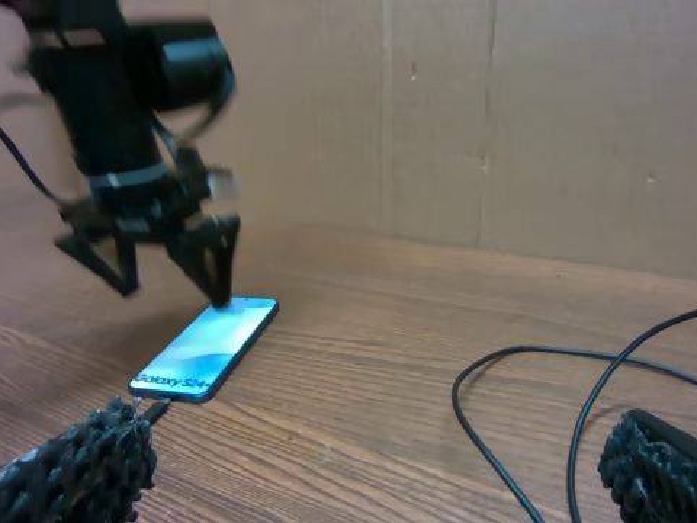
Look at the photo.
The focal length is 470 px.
### fingertips to the phone @ (185,375), forward component along the gripper's pointing direction only?
It's 24.9cm.

### Which way to the phone @ (185,375) from the tool tip, left or right?
From what I can see, left.

